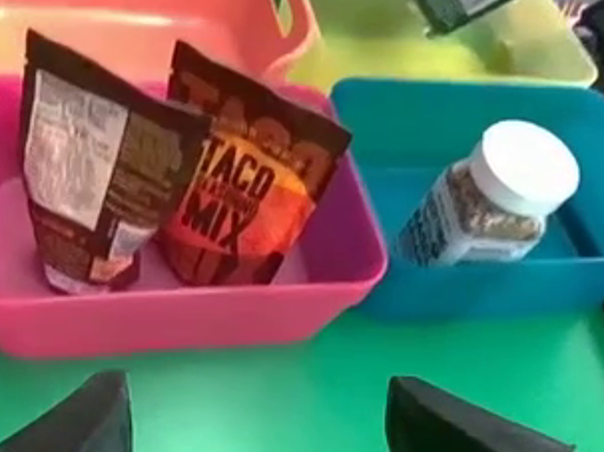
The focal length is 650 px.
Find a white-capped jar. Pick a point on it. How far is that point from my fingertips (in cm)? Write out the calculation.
Where the fingertips would meet: pixel (269, 399), depth ≈ 10.9 cm
White-capped jar: pixel (485, 196), depth ≈ 28.4 cm
Ahead = object depth - fingertip depth = 28.4 - 10.9 = 17.5 cm
Right of the fingertips ≈ 11.2 cm
Down from the fingertips ≈ -6.0 cm
Distance = √(ahead² + right² + down²) = √(17.5² + 11.2² + (-6.0)²) = 21.6 cm
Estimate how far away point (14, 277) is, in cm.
32.3
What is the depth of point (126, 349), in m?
0.311
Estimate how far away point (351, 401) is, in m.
0.326
